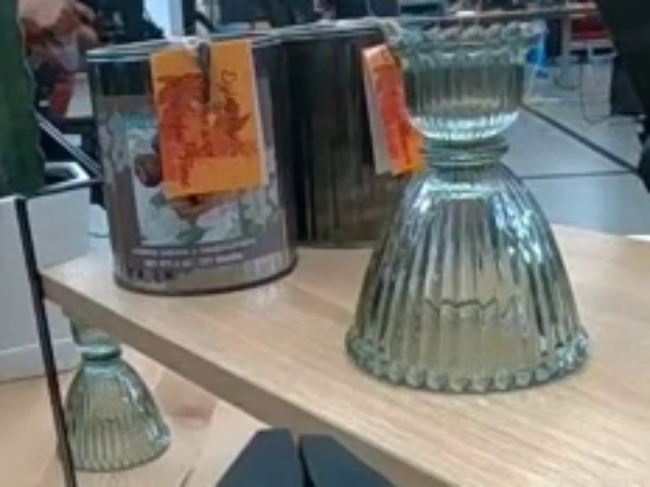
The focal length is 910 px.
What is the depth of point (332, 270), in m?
0.360
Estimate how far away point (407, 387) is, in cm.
25.1
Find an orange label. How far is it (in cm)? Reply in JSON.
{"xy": [205, 99], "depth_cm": 31.5}
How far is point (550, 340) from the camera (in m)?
0.250
